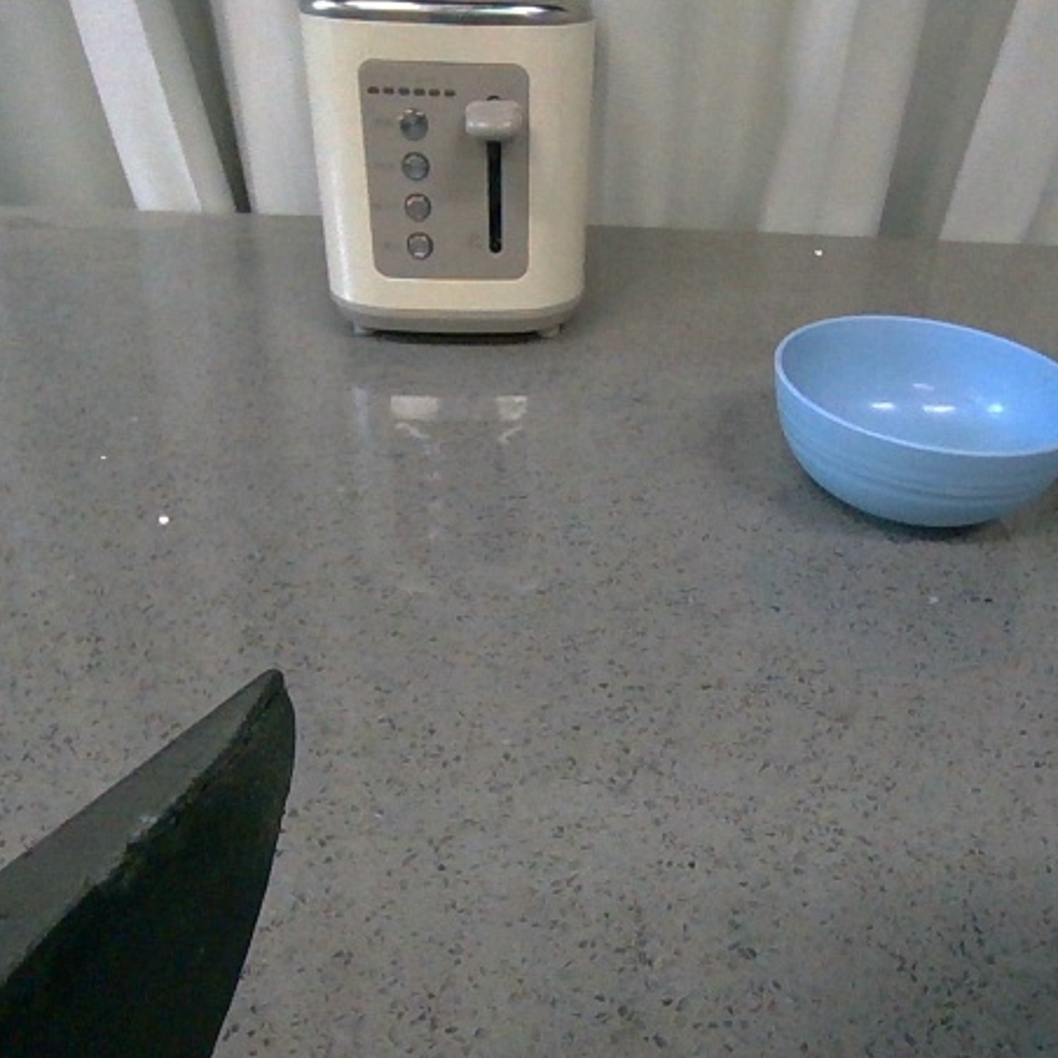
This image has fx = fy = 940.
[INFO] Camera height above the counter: 8.5 inches.
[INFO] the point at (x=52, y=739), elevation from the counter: 0.0 inches.
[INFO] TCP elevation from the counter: 5.7 inches.
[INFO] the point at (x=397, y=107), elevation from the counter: 5.3 inches.
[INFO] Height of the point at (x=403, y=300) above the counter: 1.3 inches.
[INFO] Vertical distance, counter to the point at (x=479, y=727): 0.0 inches.
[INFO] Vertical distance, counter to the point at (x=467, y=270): 2.0 inches.
